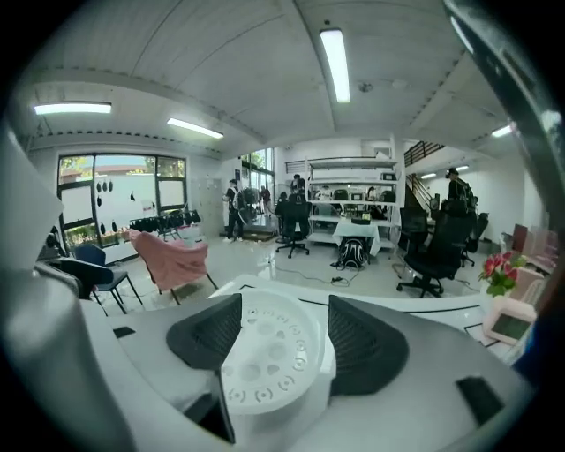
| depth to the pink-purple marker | Pink-purple marker not found. |
| point column 323, row 134 to point column 179, row 154 dist | 4.1 meters. |
| deeper of the pink-draped chair and point column 279, row 129 | Point column 279, row 129. |
